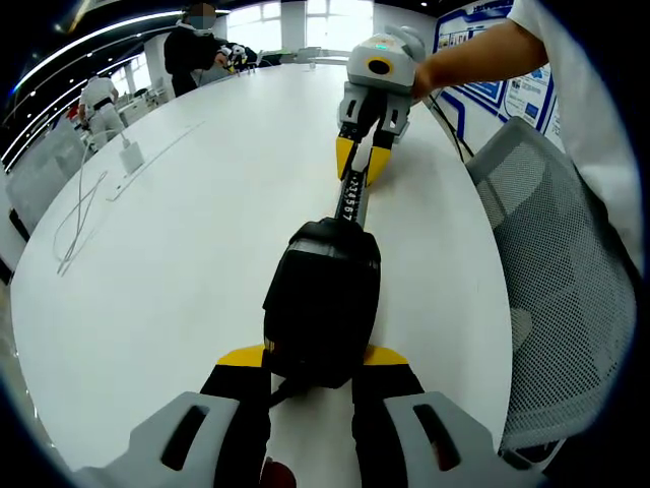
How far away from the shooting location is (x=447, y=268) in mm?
180

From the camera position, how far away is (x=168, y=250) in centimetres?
18.3

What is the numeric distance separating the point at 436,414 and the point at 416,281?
0.136 meters

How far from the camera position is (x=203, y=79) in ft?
2.899

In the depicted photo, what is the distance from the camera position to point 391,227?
20.9 centimetres

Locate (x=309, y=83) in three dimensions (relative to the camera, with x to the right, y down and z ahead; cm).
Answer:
(-3.8, -61.0, 63.7)

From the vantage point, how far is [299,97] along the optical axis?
0.500 meters

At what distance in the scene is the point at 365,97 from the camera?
20.8 cm

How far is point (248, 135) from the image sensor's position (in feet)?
1.093

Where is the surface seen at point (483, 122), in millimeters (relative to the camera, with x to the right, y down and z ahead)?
(1906, -1438, 1618)

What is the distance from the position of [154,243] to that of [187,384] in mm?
155

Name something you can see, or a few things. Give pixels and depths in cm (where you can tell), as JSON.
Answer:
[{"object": "blade", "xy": [349, 196], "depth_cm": 21.8}, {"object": "grey mesh chair", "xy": [548, 285]}, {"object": "case", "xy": [322, 302], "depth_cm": 7.4}]

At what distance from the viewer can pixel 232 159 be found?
0.284 meters

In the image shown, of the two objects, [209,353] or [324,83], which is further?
[324,83]

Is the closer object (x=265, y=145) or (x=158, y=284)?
(x=158, y=284)

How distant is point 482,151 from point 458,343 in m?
0.336

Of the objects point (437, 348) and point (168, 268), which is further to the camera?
point (168, 268)

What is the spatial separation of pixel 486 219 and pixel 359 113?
0.721 ft
